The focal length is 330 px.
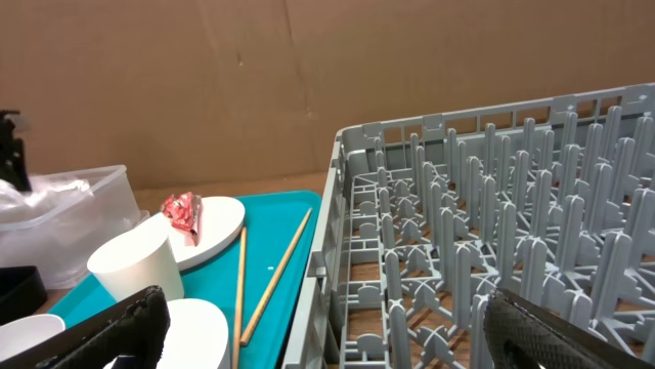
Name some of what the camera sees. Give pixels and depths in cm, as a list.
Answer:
- brown cardboard wall (205,83): 60.7 cm

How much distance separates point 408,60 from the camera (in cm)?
53.4

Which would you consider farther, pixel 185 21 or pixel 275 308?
pixel 185 21

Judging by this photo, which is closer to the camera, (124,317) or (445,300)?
(124,317)

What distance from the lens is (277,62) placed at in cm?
56.7

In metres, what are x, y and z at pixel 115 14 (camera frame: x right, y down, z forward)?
(-0.369, -0.295, 0.579)

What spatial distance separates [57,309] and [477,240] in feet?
1.620

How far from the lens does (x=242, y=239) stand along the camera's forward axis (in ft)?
1.525

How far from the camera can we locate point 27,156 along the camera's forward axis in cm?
76.4

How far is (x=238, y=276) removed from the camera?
396 millimetres

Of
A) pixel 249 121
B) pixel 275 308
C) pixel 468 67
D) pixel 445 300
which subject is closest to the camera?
pixel 445 300

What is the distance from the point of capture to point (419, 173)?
486 millimetres

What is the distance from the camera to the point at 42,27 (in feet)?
2.010

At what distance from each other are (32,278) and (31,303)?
0.031 m

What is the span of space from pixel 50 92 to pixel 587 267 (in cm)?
92.5

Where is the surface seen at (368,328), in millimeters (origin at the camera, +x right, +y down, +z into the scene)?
(39, 130, 295)

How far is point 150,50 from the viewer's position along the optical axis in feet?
1.959

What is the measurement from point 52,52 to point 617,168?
0.921 m
